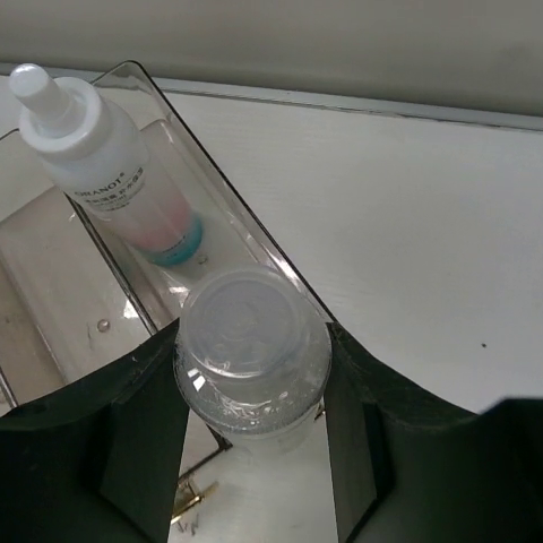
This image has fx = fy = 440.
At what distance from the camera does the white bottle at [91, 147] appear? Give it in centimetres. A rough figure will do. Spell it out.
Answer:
seventeen centimetres
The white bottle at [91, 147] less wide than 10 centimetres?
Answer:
yes
